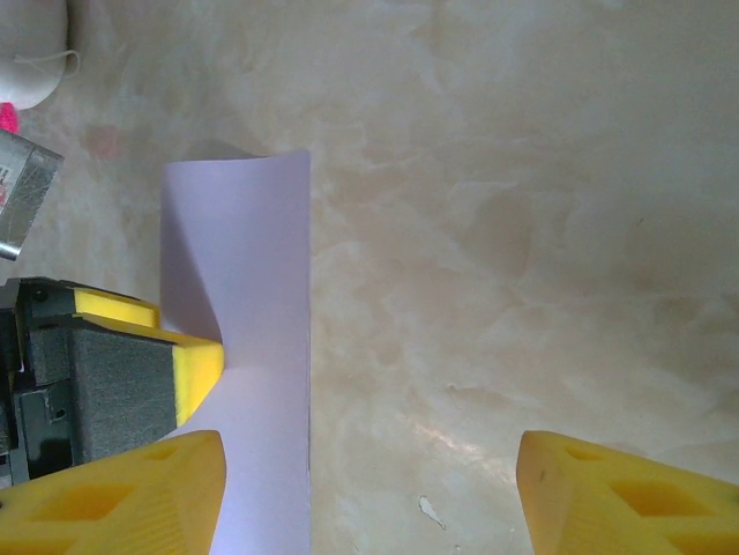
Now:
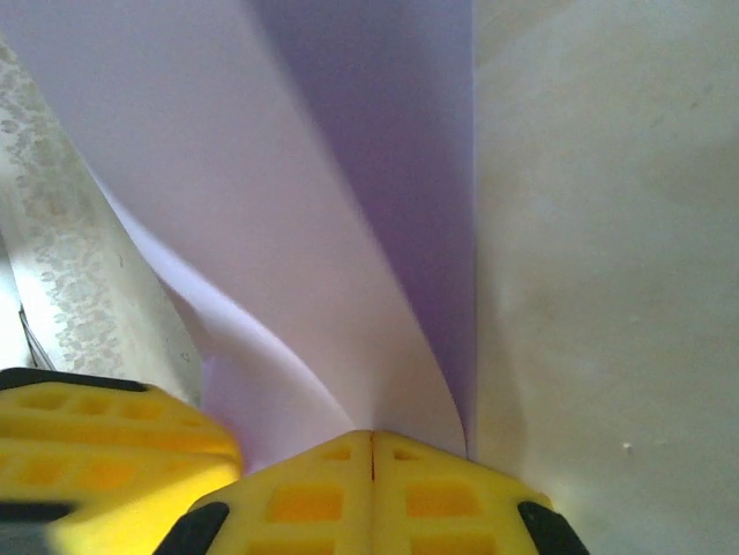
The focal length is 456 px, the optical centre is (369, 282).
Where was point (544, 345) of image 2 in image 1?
[330, 344]
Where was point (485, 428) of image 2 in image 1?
[314, 380]
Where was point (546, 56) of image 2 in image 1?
[330, 255]
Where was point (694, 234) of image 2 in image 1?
[360, 307]
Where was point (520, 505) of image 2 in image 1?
on the gripper
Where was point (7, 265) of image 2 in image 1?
out of view
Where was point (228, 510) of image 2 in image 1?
on the gripper
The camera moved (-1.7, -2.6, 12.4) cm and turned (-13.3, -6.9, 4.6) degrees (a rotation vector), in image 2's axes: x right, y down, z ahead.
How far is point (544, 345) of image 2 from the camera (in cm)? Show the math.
In image 1: (330, 344)
Lens distortion: small
With the camera's turn undone = (330, 344) rotated by (13.3, 6.9, -4.6) degrees = (386, 238)
Disparity in x = 386 − 544 = -158 px
Pixels from centre = 386 − 369 = 17 px
Depth = (focal length × move right − pixels from centre × move ahead) ÷ disparity = (456 × (-1.7) − 17 × 12.4) ÷ (-158) = (-775.2 − 210.8) ÷ (-158) = -986 ÷ (-158) = 6.2 cm
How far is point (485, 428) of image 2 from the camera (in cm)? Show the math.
In image 1: (314, 380)
Lens distortion: small
With the camera's turn undone = (314, 380) rotated by (13.3, 6.9, -4.6) degrees = (374, 274)
Disparity in y = 274 − 428 = -154 px
Pixels from centre = 274 − 282 = -8 px
Depth = (focal length × move down − pixels from centre × move ahead) ÷ disparity = (456 × (-2.6) − (-8) × 12.4) ÷ (-154) = (-1185.6 − (-99.2)) ÷ (-154) = -1086.4 ÷ (-154) = 7.1 cm
